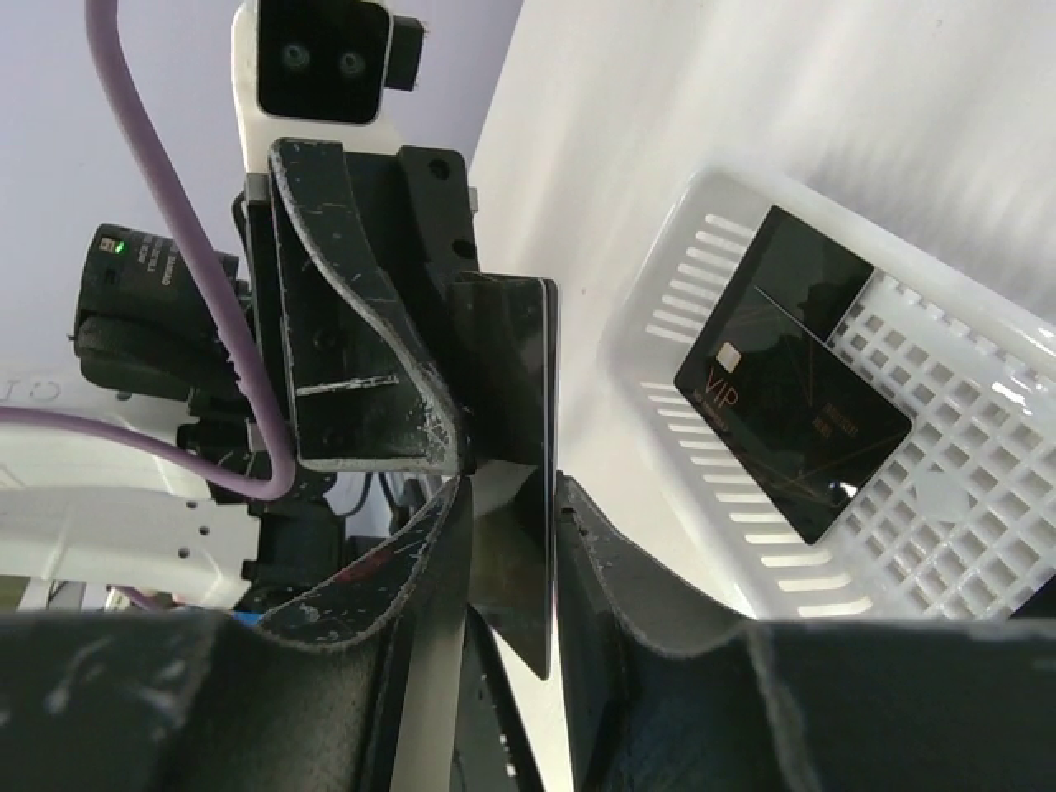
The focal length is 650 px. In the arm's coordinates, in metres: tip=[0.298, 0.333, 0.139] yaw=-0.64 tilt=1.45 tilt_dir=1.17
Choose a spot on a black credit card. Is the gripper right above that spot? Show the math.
Black credit card: pixel (515, 380)
Going straight down, the gripper lands at: (854, 543)
Gap right in the image ≈ 0.019 m (measured parallel to the ground, though from here the point appears left of the landing spot)
Gap up in the image ≈ 0.018 m
Image right, in the arm's axes = (cos(yaw), sin(yaw)) = (cos(-0.64), sin(-0.64)) = (0.802, -0.597)
Image up, in the arm's axes = (-sin(yaw), cos(yaw)) = (0.597, 0.802)
Move = gap right · image right + gap up · image up = 0.019 · (0.802, -0.597) + 0.018 · (0.597, 0.802) = (0.026, 0.003) m
New position = tip + move = (0.298, 0.333) + (0.026, 0.003) = (0.324, 0.336) m
Length of the move = √(0.026² + 0.003²) = 0.026 m
Lined up (within 0.02 m)? 0.026 ≥ 0.02, so no
